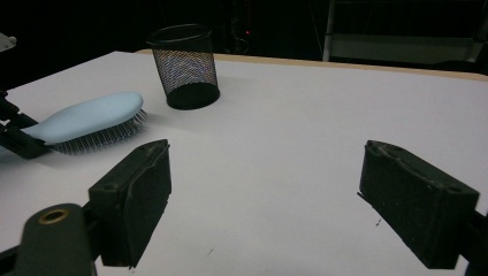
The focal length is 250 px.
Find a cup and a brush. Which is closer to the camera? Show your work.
Cup: at (180, 43), depth ≈ 30.4 cm
Brush: at (100, 121), depth ≈ 27.3 cm
Depths: 27.3 < 30.4
Closer: brush
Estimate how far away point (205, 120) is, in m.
0.333
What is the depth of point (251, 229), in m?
0.194
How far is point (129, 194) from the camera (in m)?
0.065
